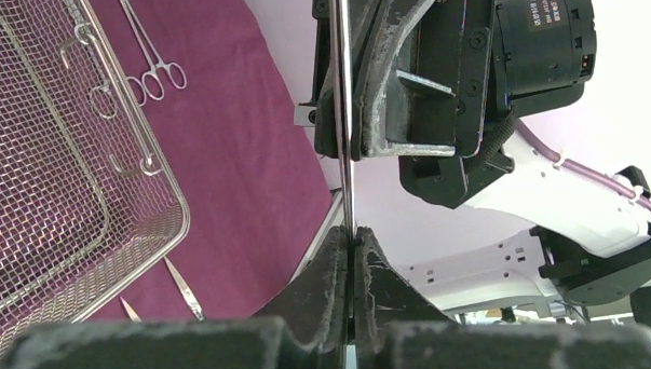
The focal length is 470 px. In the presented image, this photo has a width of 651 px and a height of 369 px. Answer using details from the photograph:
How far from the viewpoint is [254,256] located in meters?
0.60

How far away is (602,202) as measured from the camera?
0.36m

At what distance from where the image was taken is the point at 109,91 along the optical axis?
0.38 m

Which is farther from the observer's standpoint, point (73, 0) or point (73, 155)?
point (73, 155)

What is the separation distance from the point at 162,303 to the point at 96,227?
97mm

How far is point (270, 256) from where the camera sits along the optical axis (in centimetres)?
62.7

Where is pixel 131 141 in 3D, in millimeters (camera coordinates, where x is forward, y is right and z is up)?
(391, -159, 35)

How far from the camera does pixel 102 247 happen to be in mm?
401

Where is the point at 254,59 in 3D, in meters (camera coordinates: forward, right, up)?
(0.716, -0.108, 0.191)

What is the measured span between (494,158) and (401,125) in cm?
18.3

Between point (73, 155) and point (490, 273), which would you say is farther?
point (490, 273)

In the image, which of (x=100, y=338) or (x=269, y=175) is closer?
(x=100, y=338)

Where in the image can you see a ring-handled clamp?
[148,49]

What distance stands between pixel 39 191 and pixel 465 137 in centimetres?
33.0

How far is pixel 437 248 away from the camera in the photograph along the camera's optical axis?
0.91 metres

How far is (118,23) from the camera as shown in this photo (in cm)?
48.1

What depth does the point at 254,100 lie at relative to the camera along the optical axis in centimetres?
68.9

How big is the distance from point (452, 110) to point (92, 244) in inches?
13.21
